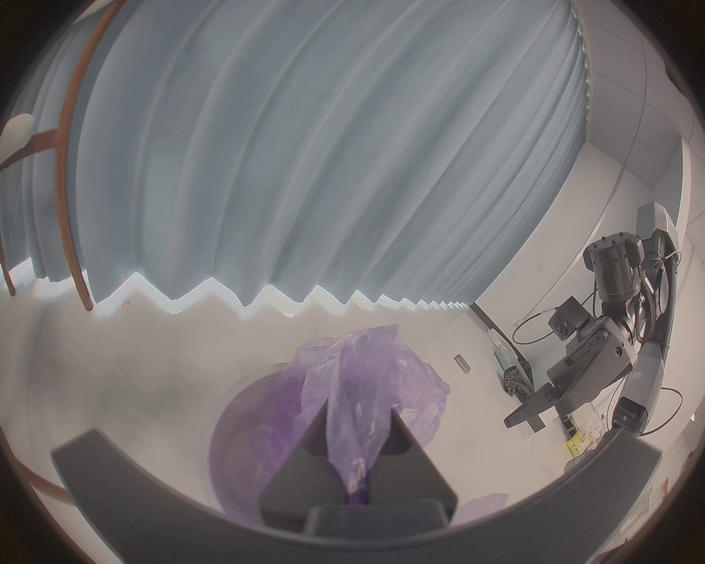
From this vantage point, how far off is point (474, 352), in centimetres? Close to 118.4 cm.
Between point (261, 257) and point (298, 298), which is nearer the lens? Closer: point (261, 257)
Kindly provide the distance between point (261, 257) and point (298, 298). Give it in centimetres. Straight line: 21.9 cm.
does point (430, 114) exceed 84 cm in distance from the camera nope
Estimate depth: point (468, 286). Give it in centimetres. I'd estimate 153.3 cm.
